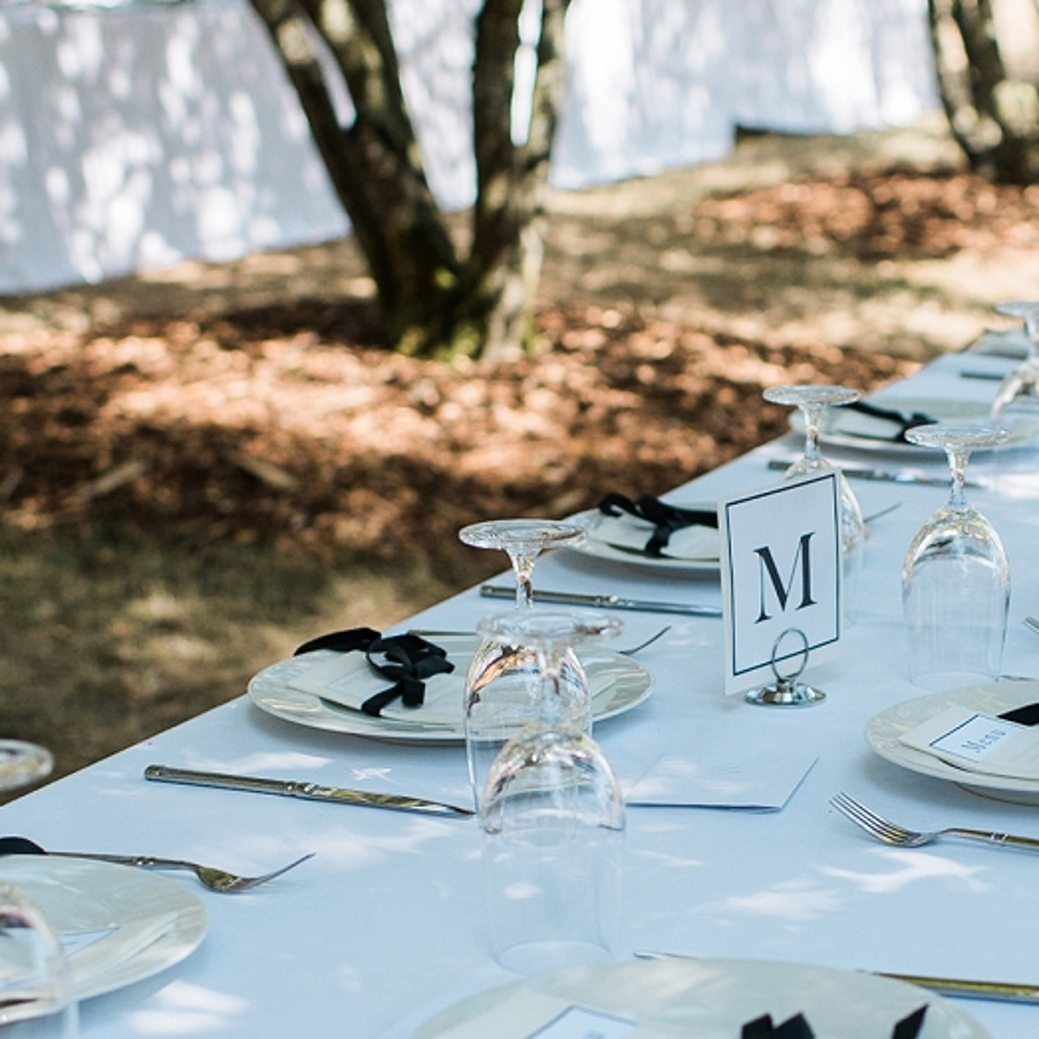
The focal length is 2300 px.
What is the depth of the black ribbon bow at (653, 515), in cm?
273.4
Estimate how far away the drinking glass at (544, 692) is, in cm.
171.7
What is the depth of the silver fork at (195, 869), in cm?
178.5
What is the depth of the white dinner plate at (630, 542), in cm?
266.8
